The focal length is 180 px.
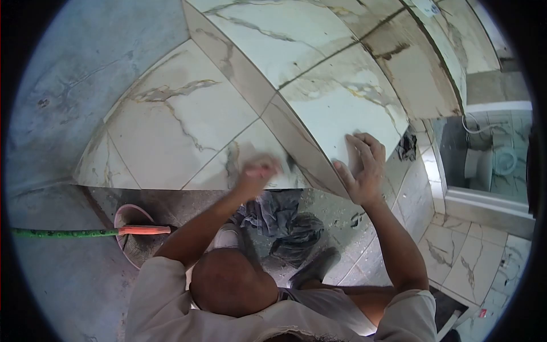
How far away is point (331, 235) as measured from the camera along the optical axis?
0.688m

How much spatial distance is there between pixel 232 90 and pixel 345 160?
35.0 centimetres

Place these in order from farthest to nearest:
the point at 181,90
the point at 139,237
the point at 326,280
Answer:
the point at 326,280, the point at 139,237, the point at 181,90

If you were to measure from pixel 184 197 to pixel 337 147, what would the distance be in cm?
51.0

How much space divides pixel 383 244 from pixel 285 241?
1.197 feet

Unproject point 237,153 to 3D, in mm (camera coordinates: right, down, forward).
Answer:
(-96, -56, 457)

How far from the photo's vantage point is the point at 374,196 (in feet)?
0.942

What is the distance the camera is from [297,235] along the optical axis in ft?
1.925

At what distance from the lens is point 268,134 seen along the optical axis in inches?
18.54

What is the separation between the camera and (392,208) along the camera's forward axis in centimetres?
77.0

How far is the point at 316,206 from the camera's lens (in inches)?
25.70

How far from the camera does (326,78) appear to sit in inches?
11.67

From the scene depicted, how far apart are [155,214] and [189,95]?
42.6cm

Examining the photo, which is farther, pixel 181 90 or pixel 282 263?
pixel 282 263

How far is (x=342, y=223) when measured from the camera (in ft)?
2.279

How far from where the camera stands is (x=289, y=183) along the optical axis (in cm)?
49.6

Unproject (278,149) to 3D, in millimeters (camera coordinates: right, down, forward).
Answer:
(14, -69, 475)

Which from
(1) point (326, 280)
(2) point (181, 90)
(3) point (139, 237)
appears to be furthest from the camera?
(1) point (326, 280)

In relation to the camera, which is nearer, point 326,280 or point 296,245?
point 296,245

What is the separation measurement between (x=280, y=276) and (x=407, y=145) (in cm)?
90.3

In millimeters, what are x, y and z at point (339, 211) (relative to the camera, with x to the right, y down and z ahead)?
(278, 155, 685)

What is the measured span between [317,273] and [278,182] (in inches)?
17.35

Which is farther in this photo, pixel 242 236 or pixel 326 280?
pixel 326 280
